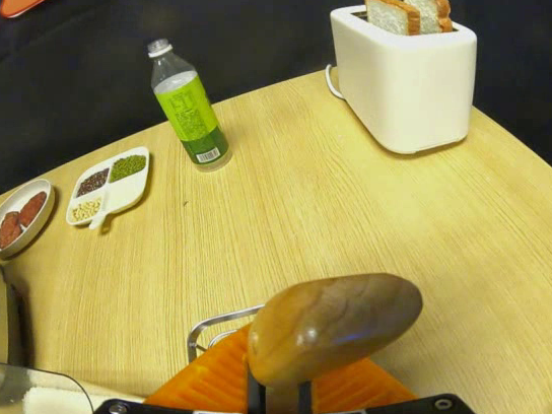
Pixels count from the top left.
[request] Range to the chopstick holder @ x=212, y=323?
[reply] Approx. 27.4cm
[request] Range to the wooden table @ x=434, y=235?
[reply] Approx. 28.0cm
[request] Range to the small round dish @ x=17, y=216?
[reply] Approx. 49.3cm
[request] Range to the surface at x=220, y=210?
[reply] Approx. 38.2cm
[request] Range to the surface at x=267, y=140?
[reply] Approx. 45.9cm
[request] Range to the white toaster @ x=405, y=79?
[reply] Approx. 27.7cm
